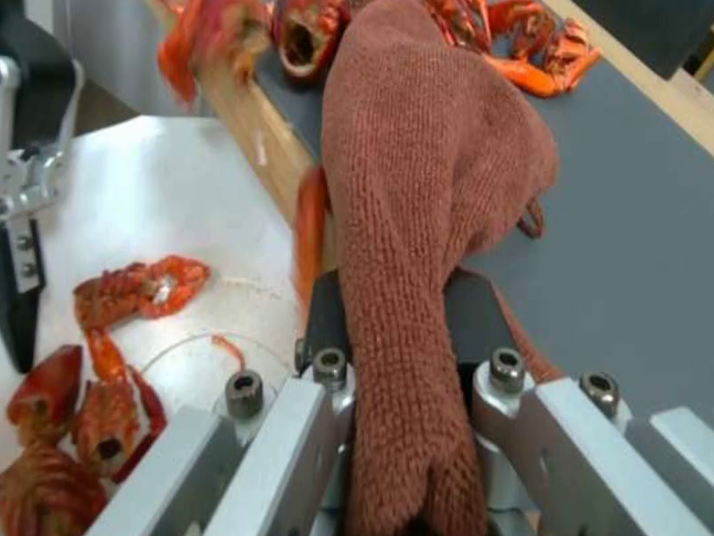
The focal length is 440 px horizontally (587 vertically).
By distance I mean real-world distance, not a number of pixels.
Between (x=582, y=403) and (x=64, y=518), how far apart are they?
21.8 cm

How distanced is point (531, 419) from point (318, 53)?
0.131m

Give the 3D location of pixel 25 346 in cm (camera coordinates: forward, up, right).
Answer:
(21.8, -2.9, -16.6)

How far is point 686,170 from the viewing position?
1.037 feet

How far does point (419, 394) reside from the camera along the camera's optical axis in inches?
3.42

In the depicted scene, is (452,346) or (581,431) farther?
(452,346)

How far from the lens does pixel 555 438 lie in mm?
72

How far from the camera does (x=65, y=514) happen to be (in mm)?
196

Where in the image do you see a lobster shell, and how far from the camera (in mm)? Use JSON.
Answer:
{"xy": [217, 16], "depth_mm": 169}

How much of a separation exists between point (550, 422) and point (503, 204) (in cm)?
7.3

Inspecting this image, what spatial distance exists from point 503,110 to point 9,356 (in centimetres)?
24.3

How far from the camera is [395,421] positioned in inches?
3.35

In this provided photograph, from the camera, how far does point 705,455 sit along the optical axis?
2.60 inches

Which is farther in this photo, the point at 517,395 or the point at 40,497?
the point at 40,497

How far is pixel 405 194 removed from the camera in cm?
11.2

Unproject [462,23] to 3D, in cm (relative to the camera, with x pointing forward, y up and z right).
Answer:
(27.7, 11.7, 6.8)

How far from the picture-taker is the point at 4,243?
20.1cm

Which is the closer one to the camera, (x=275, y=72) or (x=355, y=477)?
(x=355, y=477)
